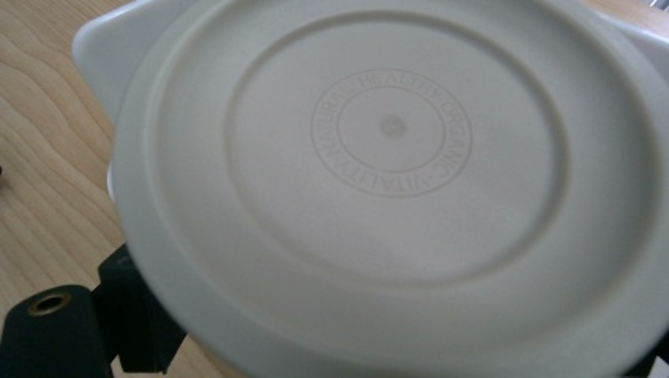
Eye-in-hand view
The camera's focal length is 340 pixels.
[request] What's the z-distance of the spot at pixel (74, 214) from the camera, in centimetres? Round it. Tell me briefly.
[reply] The depth of the spot at pixel (74, 214) is 17 cm.
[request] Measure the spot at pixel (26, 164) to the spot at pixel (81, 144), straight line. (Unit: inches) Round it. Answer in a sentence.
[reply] In the real scene, the spot at pixel (26, 164) and the spot at pixel (81, 144) are separated by 1 in, point to point.
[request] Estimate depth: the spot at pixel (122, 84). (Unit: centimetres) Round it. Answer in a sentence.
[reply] The spot at pixel (122, 84) has a depth from the camera of 11 cm.
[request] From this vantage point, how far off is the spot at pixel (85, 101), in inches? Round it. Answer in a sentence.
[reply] The spot at pixel (85, 101) is at a depth of 8 in.
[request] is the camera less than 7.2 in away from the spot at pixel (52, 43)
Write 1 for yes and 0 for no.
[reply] 0
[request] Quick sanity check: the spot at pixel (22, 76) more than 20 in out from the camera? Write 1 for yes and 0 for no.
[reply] 0
